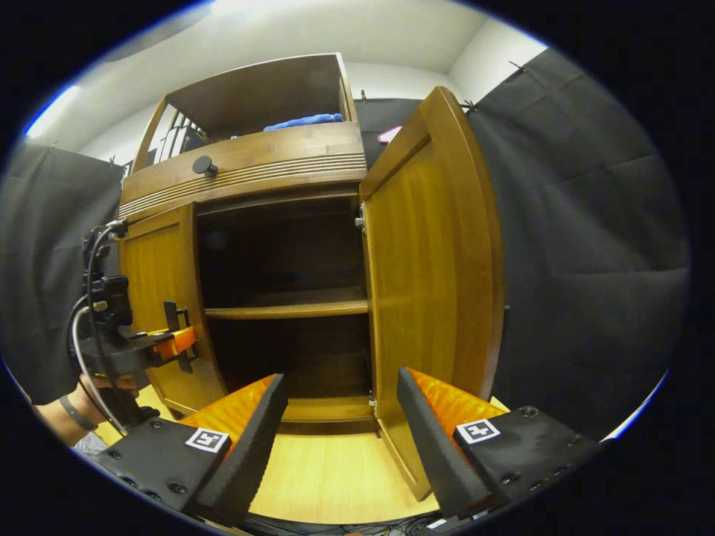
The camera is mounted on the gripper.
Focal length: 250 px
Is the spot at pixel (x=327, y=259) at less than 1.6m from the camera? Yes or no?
yes
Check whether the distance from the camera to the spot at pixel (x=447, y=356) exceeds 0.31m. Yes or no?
no
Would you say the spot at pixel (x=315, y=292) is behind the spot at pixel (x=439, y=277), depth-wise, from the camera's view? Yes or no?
yes
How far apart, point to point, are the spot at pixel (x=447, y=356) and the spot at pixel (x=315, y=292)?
0.479m
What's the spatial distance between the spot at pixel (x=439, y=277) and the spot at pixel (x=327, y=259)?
0.620m
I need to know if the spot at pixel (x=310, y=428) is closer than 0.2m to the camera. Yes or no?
no
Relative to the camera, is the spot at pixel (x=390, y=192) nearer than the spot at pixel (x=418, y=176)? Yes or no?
no
